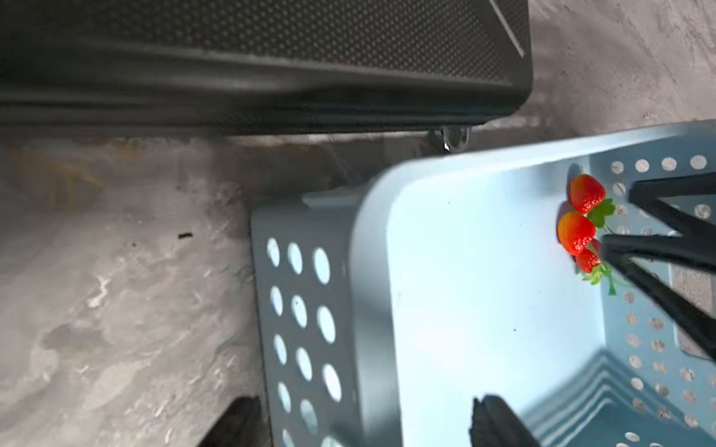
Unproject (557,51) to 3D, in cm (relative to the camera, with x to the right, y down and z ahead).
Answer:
(14.4, -11.7, 29.8)

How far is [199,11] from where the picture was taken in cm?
8.5

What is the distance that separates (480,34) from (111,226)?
0.428ft

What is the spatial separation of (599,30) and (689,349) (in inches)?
9.29

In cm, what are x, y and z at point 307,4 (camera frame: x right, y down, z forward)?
(-1.2, -4.9, 9.9)

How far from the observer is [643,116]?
0.392m

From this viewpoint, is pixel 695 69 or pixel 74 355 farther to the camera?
pixel 695 69

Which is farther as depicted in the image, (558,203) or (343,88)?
(558,203)

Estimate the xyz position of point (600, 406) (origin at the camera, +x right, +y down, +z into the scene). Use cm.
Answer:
(18.3, 12.7, 32.9)

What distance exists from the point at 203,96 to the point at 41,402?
9.7cm

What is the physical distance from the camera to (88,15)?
0.074 meters

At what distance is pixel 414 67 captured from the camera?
0.398 feet

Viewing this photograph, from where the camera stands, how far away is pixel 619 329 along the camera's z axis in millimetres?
323

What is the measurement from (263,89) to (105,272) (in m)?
0.078

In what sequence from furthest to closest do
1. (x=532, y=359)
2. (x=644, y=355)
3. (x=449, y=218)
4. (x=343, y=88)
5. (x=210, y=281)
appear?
(x=644, y=355)
(x=532, y=359)
(x=449, y=218)
(x=210, y=281)
(x=343, y=88)

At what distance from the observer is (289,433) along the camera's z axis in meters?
0.157

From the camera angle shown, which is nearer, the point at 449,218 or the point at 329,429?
the point at 329,429

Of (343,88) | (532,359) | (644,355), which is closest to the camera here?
(343,88)

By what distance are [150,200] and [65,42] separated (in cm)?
7.3

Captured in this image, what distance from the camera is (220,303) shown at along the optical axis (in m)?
0.156

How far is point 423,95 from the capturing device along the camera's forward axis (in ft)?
0.422

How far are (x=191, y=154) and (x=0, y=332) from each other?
2.67 inches

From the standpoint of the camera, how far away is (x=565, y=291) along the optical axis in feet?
0.977
